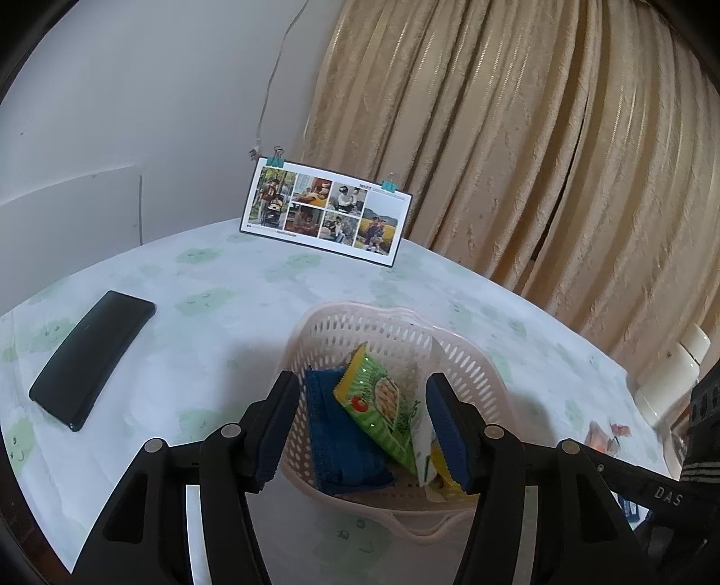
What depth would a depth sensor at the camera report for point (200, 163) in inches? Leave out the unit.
28.9
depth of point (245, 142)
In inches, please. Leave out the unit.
33.4
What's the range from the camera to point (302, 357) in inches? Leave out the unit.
7.4
